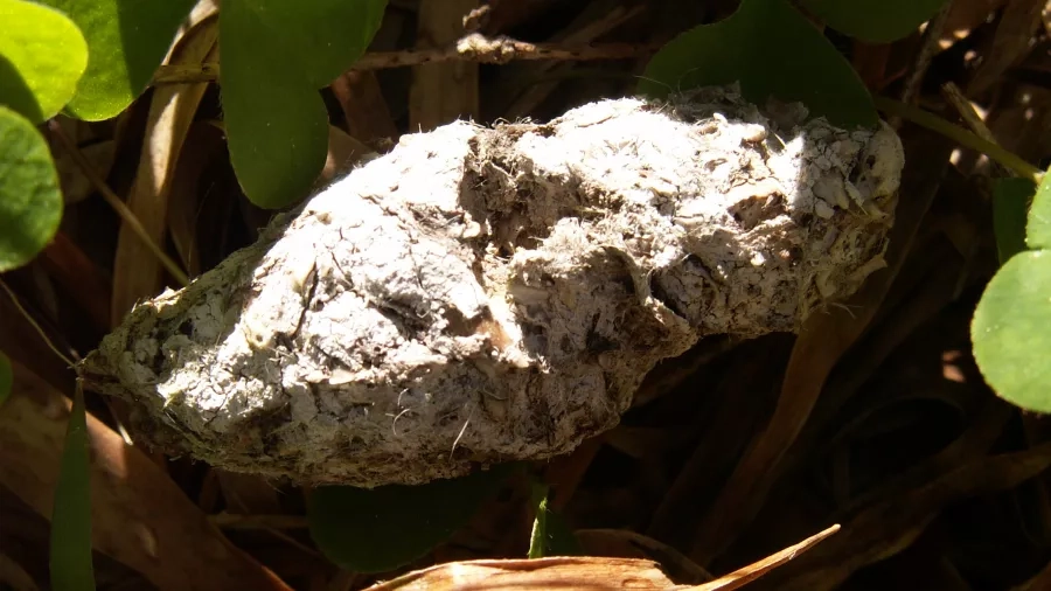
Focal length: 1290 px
If I drew a straight line from the dried brown leaf at (820, 359) to the leaf stem at (960, 137), how long would it be?
0.8 inches.

At what distance from the camera does the leaf stem at (960, 137) appear?
3.7 inches.

the depth at the dark green leaf at (394, 519)?
3.7 inches.

